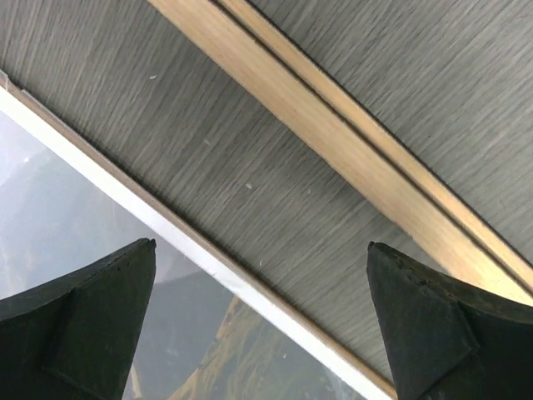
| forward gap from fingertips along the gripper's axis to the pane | 46 millimetres. |
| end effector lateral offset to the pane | 146 millimetres left. |
